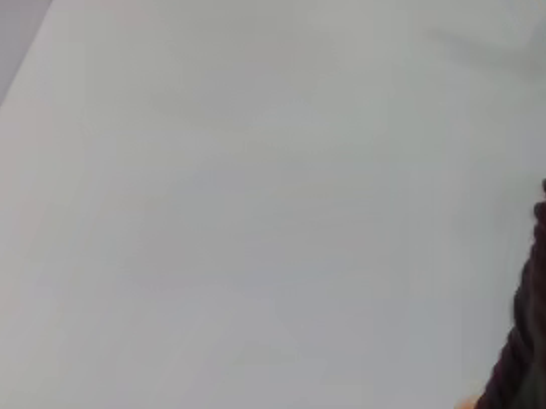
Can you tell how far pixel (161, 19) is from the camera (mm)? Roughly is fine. 821 millimetres or so.
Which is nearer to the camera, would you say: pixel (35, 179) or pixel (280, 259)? Should be pixel (280, 259).
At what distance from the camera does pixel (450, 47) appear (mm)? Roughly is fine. I'd say 704 millimetres.
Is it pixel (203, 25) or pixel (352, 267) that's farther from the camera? Pixel (203, 25), by depth.
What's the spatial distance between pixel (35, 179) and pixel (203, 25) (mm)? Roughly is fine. Around 163 millimetres.
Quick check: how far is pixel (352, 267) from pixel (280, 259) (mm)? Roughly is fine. I'd say 39 millimetres.
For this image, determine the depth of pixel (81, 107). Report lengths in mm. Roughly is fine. It's 758 millimetres away.
